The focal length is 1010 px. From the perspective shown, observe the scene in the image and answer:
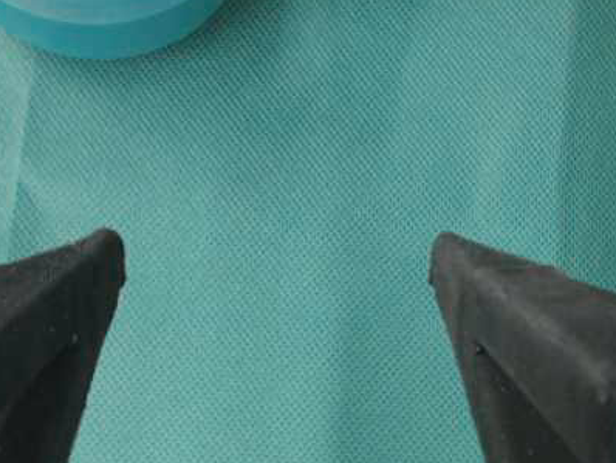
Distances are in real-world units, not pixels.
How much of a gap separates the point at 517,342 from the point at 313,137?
134mm

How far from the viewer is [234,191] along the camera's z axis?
0.24 m

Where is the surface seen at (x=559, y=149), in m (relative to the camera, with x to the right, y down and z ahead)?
(0.063, -0.021, 0.252)

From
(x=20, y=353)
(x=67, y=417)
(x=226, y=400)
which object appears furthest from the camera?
(x=226, y=400)

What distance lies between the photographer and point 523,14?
25.5 centimetres

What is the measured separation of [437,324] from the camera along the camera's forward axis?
0.24m

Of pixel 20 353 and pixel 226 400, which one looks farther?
pixel 226 400

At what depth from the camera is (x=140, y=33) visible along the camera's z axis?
0.726ft

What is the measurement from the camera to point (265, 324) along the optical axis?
0.785 ft

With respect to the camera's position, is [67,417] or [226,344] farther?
[226,344]

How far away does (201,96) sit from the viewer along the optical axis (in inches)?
9.60

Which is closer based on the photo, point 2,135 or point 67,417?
point 67,417

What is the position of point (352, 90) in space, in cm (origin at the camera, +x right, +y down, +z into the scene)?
(1.1, -3.5, 24.8)

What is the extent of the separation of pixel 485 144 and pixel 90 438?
0.12m

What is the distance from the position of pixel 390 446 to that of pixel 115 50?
0.368 feet

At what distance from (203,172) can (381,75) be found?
0.05 m

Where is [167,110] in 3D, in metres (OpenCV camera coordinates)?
(-0.034, -0.029, 0.242)

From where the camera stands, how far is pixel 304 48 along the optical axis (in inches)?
9.77

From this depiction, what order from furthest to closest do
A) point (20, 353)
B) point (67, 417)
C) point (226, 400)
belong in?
point (226, 400)
point (67, 417)
point (20, 353)

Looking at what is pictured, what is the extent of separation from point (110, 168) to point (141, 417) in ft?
0.19

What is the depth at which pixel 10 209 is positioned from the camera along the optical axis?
0.23m

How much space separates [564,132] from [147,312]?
112 millimetres

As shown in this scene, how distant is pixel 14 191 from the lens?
0.773ft
